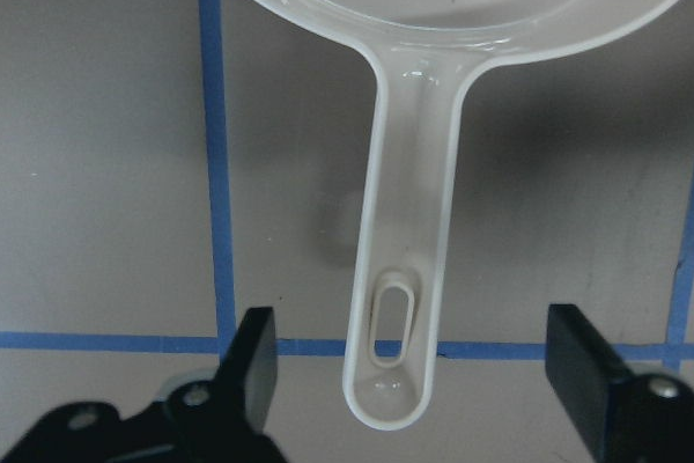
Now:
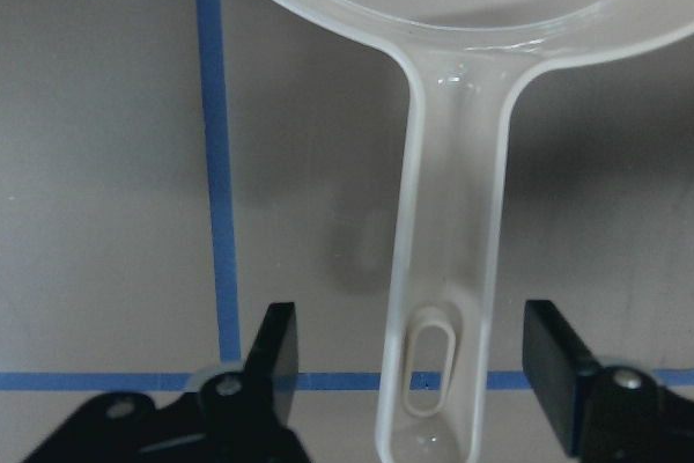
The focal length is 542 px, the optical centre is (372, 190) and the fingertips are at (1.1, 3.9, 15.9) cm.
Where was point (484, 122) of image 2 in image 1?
[440, 111]
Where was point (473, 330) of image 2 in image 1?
[429, 291]
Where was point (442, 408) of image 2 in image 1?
[403, 360]
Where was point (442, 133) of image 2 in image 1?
[405, 121]
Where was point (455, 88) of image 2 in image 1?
[417, 81]
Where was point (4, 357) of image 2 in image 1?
[23, 318]
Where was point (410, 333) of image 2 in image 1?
[375, 294]
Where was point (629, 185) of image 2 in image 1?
[589, 172]
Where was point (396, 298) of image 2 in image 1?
[361, 261]
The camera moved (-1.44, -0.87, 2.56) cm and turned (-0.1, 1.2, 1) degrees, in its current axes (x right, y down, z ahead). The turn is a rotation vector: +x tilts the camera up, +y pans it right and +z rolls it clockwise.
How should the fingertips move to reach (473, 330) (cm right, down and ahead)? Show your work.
Same point in image 1: (429, 291)
Lens distortion: small
Corrected for the turn = (429, 291) rotated by (0.1, -1.2, -1) degrees = (419, 289)
Shift in x = 419 − 473 = -54 px
Pixels from centre = 419 − 372 = 47 px
Depth = (focal length × move right − pixels from centre × move ahead) / shift = (542 × (-1.44) − 47 × 2.56) / (-54) = (-780.48 − 120.32) / (-54) = -900.8 / (-54) = 16.7 cm
Right of the camera = (x − centre x) × depth / focal length = (473 − 372) × 16.7 / 542 = 3.1 cm
Down from the camera = (y − centre y) × depth / focal length = (330 − 190) × 16.7 / 542 = 4.3 cm
From the fingertips = (right, down, depth) − fingertips = (3.1, 4.3, 16.7) − (1.1, 3.9, 15.9) = (2.0, 0.4, 0.8) cm
Between the fingers? maybe
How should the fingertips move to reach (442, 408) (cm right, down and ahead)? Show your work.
Same point in image 1: (403, 360)
Lens distortion: small
Corrected for the turn = (403, 360) rotated by (0.1, -1.2, -1) degrees = (395, 358)
Shift in y = 358 − 408 = -50 px
Pixels from centre = 358 − 190 = 168 px
Depth = (focal length × move down − pixels from centre × move ahead) / shift = (542 × (-0.87) − 168 × 2.56) / (-50) = (-471.54 − 430.08) / (-50) = -901.62 / (-50) = 18.0 cm
Right of the camera = (x − centre x) × depth / focal length = (442 − 372) × 18.0 / 542 = 2.3 cm
Down from the camera = (y − centre y) × depth / focal length = (408 − 190) × 18.0 / 542 = 7.2 cm
From the fingertips = (right, down, depth) − fingertips = (2.3, 7.2, 18.0) − (1.1, 3.9, 15.9) = (1.2, 3.3, 2.1) cm
Between the fingers? no
